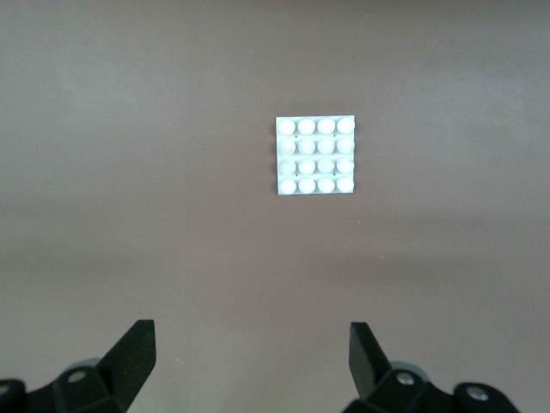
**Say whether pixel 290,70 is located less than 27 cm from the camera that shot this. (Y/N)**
N.

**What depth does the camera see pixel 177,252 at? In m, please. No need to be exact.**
0.58 m.

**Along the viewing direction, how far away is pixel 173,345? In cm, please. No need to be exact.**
The camera is 62 cm from pixel 173,345.

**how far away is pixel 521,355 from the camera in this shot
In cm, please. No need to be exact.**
Approximately 63 cm.

